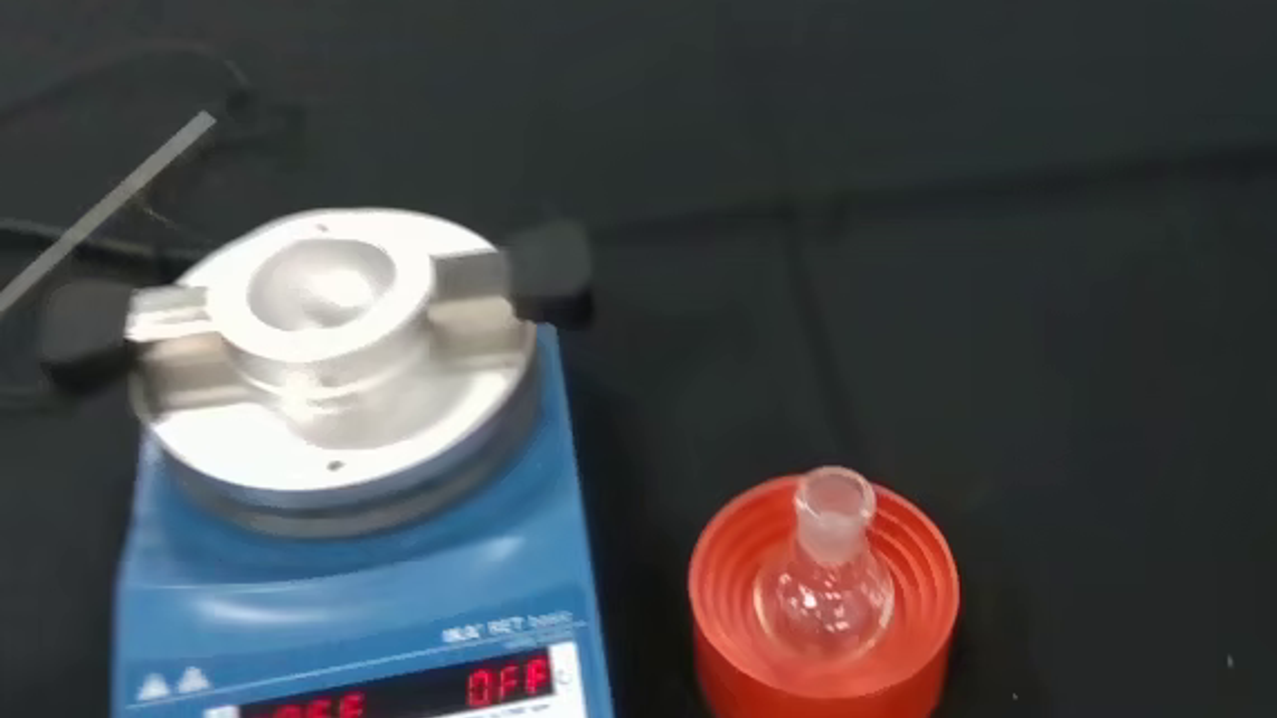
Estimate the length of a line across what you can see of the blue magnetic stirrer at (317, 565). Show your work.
True size: about 15.8 cm
Endpoints: (118, 580), (587, 546)
Size in the image = sqrt((587 - 118)^2 + (580 - 546)^2) = 470 px
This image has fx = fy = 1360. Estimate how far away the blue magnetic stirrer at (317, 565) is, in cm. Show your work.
Distance from the camera = focal length * true size / size in the image = 1360 * 15.8 / 470 = 45.7 cm
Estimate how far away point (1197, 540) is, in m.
0.552
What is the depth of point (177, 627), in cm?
45.8
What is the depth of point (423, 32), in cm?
80.6
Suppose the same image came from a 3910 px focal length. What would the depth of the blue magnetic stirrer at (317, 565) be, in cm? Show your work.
Distance from the camera = focal length * true size / size in the image = 3910 * 15.8 / 470 = 131.4 cm
